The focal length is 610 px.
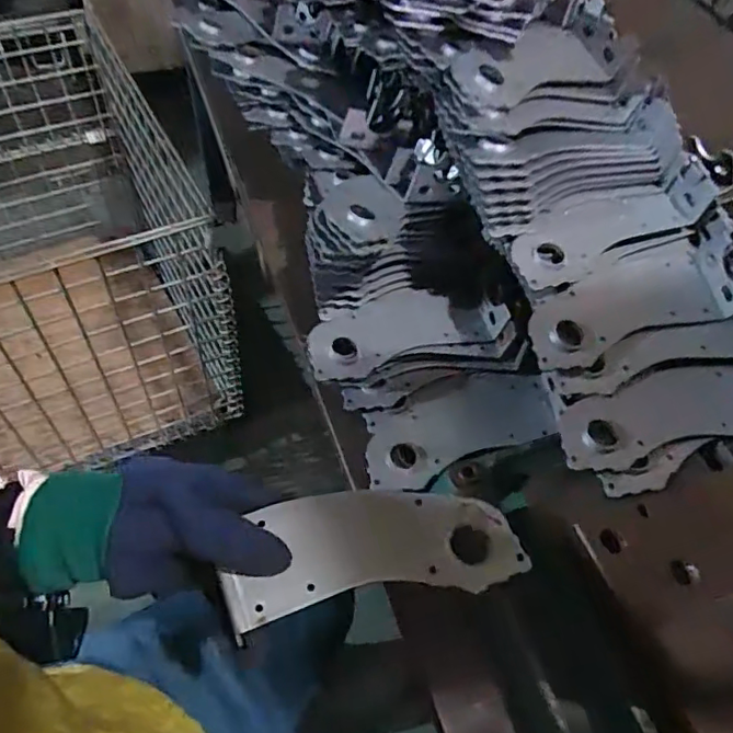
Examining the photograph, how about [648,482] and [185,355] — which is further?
[185,355]

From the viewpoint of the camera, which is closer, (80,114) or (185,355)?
(185,355)

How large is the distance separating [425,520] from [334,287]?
0.724 ft

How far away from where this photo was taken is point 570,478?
17.11 inches

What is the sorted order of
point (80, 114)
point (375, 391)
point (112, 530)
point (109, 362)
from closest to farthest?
1. point (112, 530)
2. point (375, 391)
3. point (109, 362)
4. point (80, 114)

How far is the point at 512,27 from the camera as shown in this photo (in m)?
0.453

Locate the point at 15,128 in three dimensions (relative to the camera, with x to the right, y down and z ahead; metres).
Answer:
(-0.651, -0.441, 1.101)

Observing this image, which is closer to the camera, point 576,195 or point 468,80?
point 468,80

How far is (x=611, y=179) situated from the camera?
50.8cm

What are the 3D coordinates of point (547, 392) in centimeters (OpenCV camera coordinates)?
(15.6, 2.3, 53.8)

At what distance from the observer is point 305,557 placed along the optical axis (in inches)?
13.75

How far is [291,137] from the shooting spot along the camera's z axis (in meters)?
0.583

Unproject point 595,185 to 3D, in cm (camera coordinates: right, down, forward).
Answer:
(18.4, -14.6, 50.0)

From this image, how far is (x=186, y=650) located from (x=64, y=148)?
1063 mm

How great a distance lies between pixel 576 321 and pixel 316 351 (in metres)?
0.199

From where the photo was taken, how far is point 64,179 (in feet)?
4.103

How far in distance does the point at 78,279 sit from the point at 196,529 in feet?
1.772

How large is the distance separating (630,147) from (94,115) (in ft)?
3.347

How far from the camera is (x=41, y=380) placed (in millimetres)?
839

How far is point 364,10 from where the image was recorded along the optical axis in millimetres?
547

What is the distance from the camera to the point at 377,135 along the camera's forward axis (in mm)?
543

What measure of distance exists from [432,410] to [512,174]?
0.651 feet

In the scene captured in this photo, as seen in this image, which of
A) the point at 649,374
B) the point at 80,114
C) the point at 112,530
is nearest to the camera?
the point at 112,530
